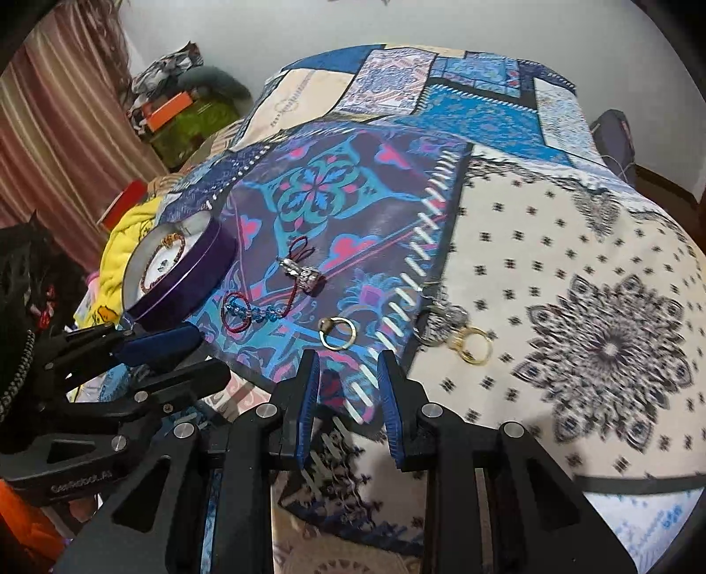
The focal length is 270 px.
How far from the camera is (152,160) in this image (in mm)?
1322

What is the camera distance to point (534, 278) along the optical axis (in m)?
0.132

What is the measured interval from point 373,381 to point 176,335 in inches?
4.87

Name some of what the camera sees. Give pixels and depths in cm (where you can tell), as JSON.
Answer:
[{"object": "silver-and-gold ring", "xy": [338, 334]}, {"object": "purple heart-shaped tin", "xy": [194, 274], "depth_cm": 16.6}]

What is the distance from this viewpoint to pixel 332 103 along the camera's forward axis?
0.465 metres

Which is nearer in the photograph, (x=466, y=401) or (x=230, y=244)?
(x=466, y=401)

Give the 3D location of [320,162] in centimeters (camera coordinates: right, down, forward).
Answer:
(-2.0, -11.0, 21.2)

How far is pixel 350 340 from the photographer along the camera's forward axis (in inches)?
5.75

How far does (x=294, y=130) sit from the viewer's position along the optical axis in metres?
0.287

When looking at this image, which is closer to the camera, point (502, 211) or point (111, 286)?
point (502, 211)

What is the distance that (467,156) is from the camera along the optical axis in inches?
7.17

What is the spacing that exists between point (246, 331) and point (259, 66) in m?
1.706

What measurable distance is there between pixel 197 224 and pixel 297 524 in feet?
0.695

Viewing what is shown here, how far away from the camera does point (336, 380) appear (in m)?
0.133

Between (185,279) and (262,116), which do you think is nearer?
(185,279)

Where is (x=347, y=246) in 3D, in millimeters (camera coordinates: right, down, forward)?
(2, -29, 174)

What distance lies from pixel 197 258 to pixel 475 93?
54.8 centimetres

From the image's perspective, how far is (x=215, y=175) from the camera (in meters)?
0.275
